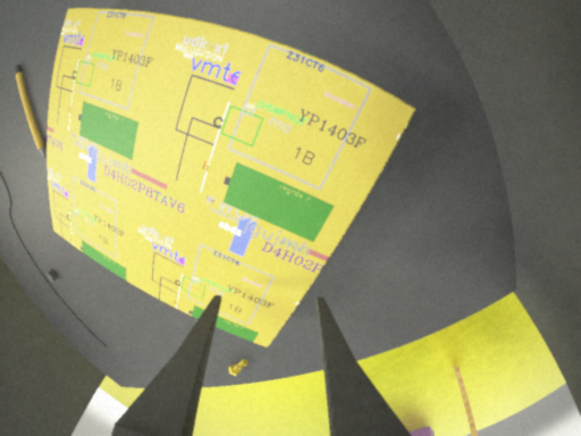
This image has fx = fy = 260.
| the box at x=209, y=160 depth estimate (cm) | 12.4 |
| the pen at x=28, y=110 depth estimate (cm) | 15.0 |
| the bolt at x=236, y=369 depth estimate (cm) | 26.3 |
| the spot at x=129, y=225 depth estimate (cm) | 15.1 |
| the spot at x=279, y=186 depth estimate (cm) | 12.6 |
